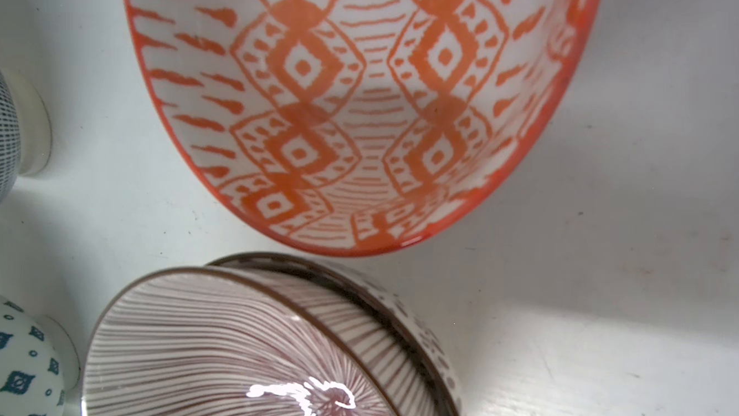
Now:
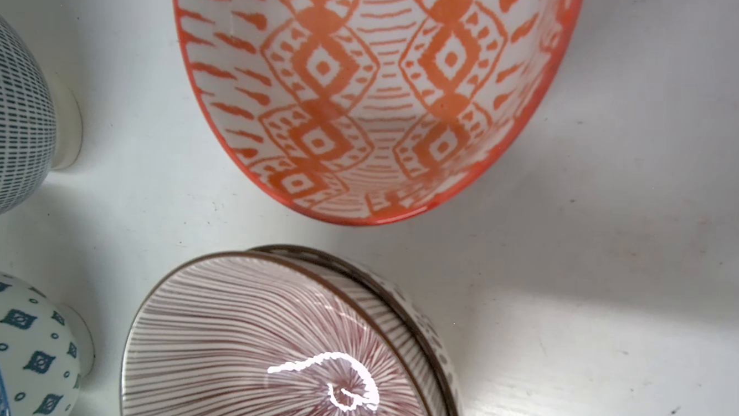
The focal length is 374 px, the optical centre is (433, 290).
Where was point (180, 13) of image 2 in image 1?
[133, 12]
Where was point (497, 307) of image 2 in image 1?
[498, 326]
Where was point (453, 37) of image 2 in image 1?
[447, 32]
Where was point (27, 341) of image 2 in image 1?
[2, 362]
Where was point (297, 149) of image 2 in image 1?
[274, 163]
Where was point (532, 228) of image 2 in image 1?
[536, 242]
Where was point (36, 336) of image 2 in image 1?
[12, 355]
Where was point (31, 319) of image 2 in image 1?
[6, 337]
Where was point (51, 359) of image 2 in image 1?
[30, 378]
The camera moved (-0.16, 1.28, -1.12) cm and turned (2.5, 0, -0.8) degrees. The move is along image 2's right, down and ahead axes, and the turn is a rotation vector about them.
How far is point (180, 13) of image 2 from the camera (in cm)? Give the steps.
Same point in image 1: (133, 12)
Lens distortion: small, but non-square pixels can throw off triangulation
Estimated depth ≈ 10.9 cm
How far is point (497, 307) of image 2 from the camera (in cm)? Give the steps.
Same point in image 1: (498, 326)
Lens distortion: small
Without the rotation = (498, 326) rotated by (-2.5, 0, 0.8) degrees = (498, 343)
Parallax in y = 343 − 307 = 36 px
Pixels from centre = 343 − 290 = 53 px
Depth = (focal length × move down − pixels from centre × move ahead) / parallax = (374 × 1.28 − 53 × (-1.12)) / 36 = (478.72 − (-59.36)) / 36 = 538.08 / 36 = 14.9 cm
